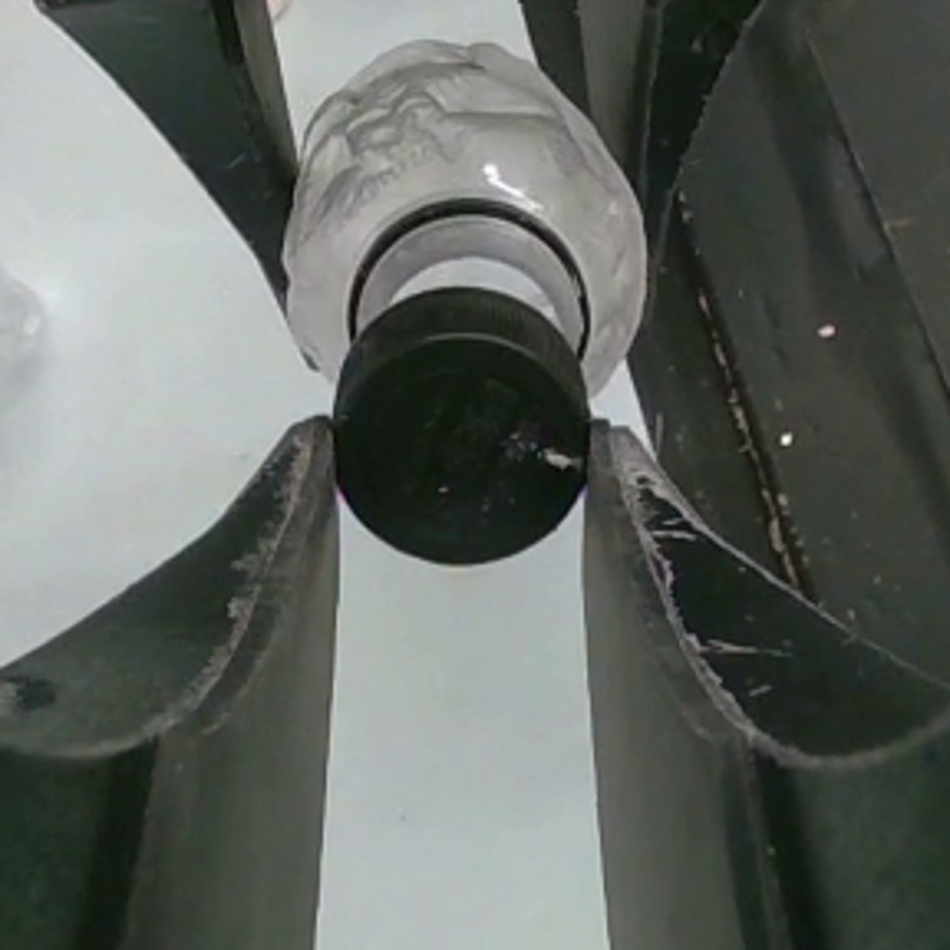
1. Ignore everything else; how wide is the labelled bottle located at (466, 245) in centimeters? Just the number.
5.4
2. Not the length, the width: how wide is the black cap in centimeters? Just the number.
2.9
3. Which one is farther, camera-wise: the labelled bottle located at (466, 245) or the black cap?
labelled bottle
